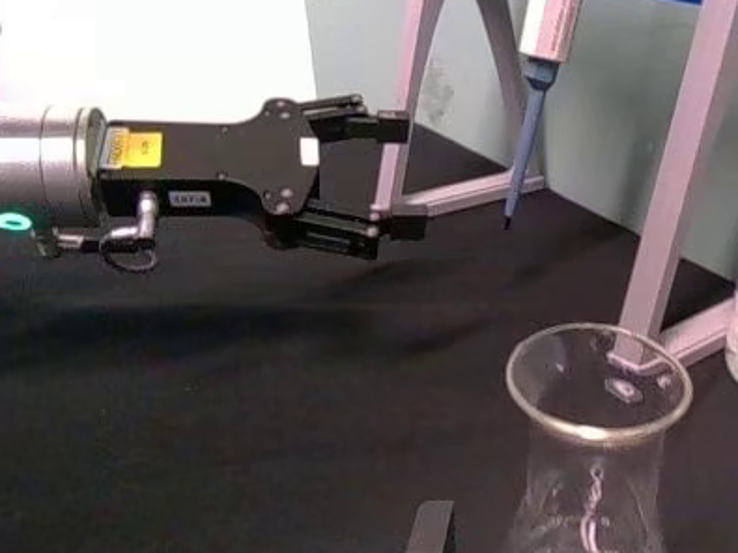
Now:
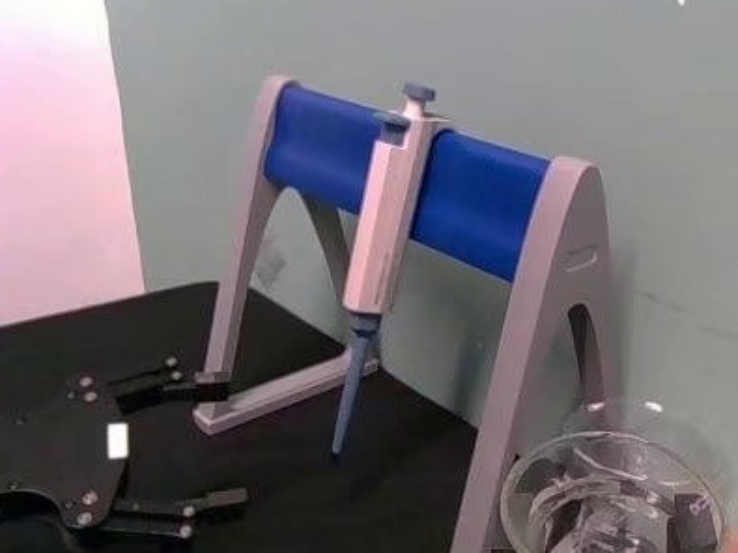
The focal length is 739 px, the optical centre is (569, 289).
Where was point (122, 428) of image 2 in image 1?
[313, 142]
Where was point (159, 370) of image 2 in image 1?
[345, 104]
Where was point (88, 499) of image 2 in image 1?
[285, 194]
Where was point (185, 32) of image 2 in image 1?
out of view
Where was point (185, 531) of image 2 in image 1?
[372, 231]
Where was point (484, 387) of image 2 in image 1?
[653, 190]
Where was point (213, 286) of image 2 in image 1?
hidden
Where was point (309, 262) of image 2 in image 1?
[476, 84]
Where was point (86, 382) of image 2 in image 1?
[281, 104]
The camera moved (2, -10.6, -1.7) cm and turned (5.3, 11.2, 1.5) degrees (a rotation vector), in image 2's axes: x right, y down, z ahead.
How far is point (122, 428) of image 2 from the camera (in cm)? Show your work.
Same point in image 1: (313, 142)
Lens distortion: small
With the camera's turn undone = (313, 142) rotated by (-5.3, -11.2, -1.5) degrees = (139, 211)
Shift in y = 211 - 428 = -217 px
Pixels from centre = 211 - 289 = -78 px
Depth = (focal length * move down - pixels from centre * move ahead) / shift = (739 * (-10.6) - (-78) * (-1.7)) / (-217) = (-7833.4 - 132.6) / (-217) = -7966 / (-217) = 36.7 cm
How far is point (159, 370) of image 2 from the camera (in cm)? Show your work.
Same point in image 1: (345, 104)
Lens distortion: small
With the camera's turn undone = (345, 104) rotated by (-5.3, -11.2, -1.5) degrees = (177, 171)
Shift in y = 171 - 370 = -199 px
Pixels from centre = 171 - 289 = -118 px
Depth = (focal length * move down - pixels from centre * move ahead) / shift = (739 * (-10.6) - (-118) * (-1.7)) / (-199) = (-7833.4 - 200.6) / (-199) = -8034 / (-199) = 40.4 cm
